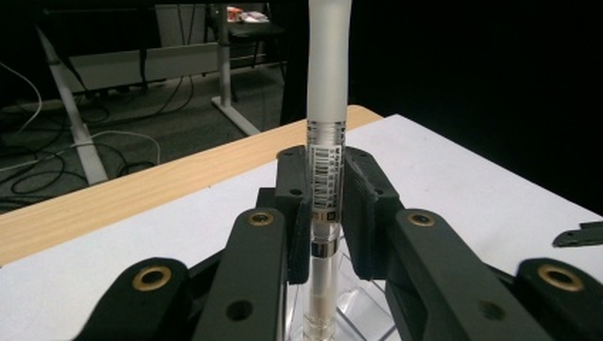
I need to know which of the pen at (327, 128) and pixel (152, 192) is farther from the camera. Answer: I'd go with pixel (152, 192).
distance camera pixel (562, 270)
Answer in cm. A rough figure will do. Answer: 6 cm or so.
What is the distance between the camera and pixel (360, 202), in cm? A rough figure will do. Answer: About 9 cm from the camera.
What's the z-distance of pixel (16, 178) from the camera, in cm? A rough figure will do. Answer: It's 130 cm away.
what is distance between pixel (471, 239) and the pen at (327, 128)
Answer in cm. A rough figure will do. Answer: They're about 34 cm apart.
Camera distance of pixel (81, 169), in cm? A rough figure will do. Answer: About 138 cm from the camera.
